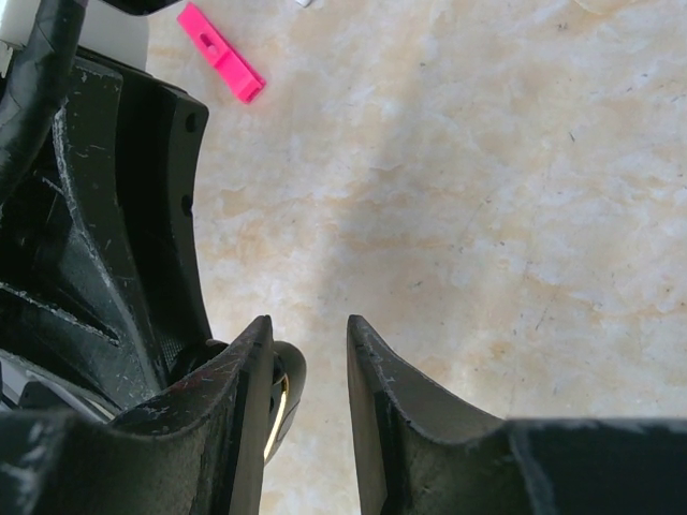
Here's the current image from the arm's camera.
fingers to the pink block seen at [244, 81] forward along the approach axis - 330 millimeters
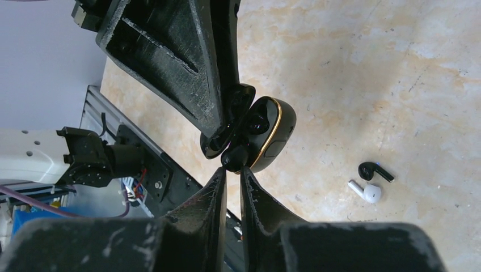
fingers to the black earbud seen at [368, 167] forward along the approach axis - 49 millimeters
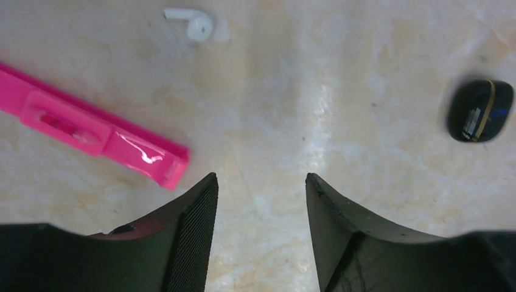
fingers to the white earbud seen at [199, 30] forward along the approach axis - 90 millimeters
